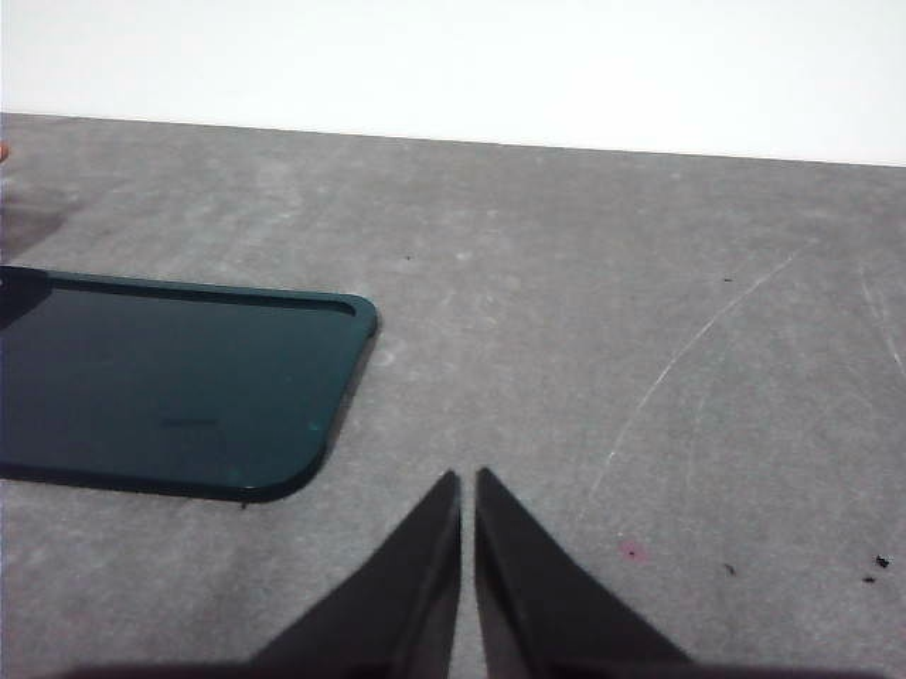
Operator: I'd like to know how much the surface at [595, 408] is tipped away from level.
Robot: 0 degrees.
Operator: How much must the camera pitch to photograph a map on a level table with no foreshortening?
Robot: 56 degrees.
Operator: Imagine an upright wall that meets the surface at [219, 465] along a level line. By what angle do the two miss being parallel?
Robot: 85 degrees.
